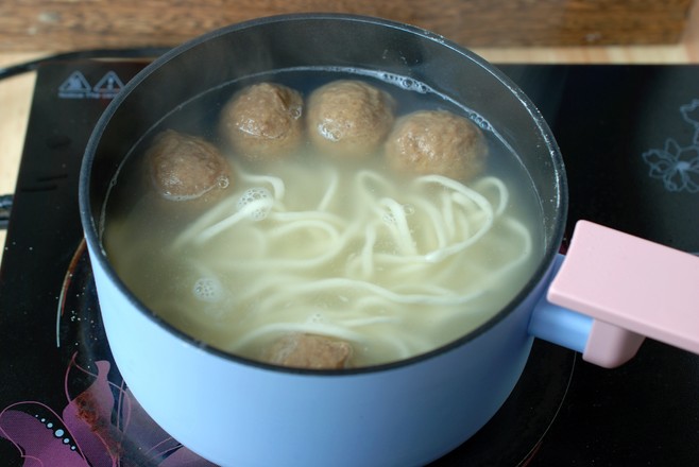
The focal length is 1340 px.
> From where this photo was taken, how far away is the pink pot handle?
45.1 cm
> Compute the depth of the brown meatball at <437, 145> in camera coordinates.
56.4 cm
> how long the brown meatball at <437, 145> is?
4.2 cm
